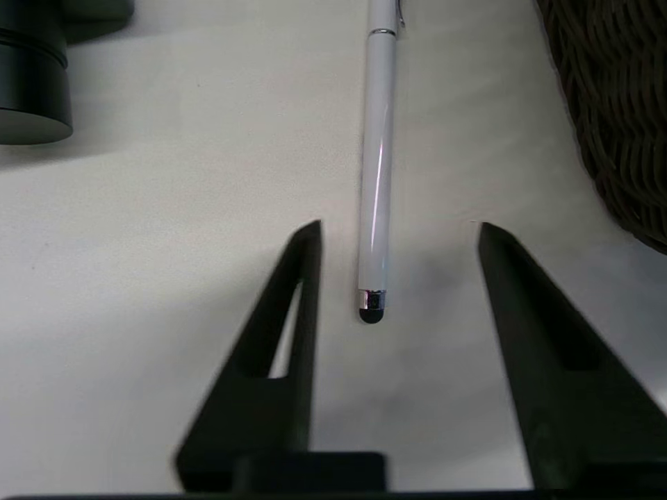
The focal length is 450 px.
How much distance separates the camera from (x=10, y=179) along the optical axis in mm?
138

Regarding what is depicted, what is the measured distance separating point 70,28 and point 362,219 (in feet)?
0.34

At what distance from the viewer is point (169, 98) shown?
0.471ft

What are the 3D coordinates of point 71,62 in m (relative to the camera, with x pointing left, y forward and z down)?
(0.078, 0.141, -0.056)

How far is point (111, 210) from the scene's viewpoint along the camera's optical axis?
0.463 ft

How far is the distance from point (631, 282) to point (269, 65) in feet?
0.50

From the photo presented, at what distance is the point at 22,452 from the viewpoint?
13.7 cm

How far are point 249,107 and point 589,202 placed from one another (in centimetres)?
12.6

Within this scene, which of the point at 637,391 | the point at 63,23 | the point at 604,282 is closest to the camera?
the point at 637,391

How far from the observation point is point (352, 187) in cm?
15.0

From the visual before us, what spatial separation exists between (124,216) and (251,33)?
2.76 inches

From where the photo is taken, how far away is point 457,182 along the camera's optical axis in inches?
6.05

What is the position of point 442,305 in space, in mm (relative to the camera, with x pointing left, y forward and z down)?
(-38, 152, 19)

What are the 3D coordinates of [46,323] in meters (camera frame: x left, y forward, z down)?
(0.084, 0.139, 0.022)

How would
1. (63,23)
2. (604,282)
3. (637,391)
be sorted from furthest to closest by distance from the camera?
1. (604,282)
2. (63,23)
3. (637,391)

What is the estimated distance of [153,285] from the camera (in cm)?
14.2

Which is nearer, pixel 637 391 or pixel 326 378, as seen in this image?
pixel 637 391

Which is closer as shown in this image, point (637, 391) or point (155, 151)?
point (637, 391)

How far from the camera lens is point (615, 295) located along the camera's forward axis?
6.29 inches

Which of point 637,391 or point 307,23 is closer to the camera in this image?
point 637,391

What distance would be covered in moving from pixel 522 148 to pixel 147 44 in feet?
0.42

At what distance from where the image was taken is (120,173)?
5.57 inches
